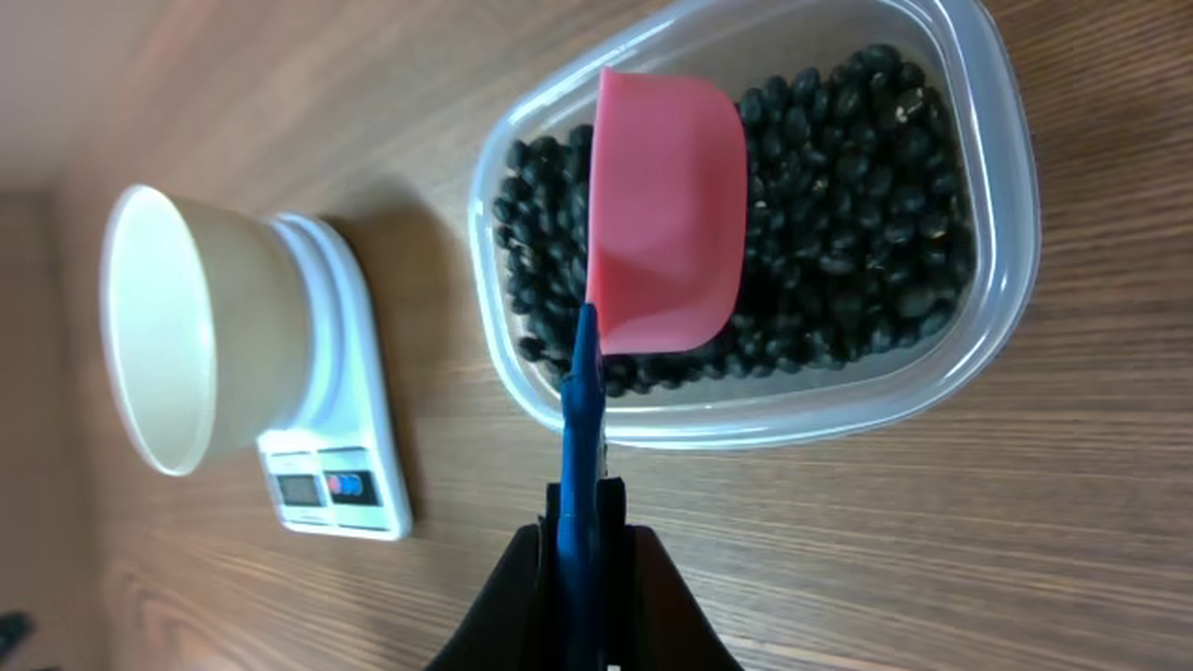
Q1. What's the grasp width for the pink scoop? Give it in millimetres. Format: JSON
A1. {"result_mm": 36}

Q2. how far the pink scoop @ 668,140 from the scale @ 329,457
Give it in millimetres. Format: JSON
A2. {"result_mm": 348}

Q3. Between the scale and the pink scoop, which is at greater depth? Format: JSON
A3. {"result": "scale"}

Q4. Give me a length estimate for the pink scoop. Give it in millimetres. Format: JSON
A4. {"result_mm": 64}

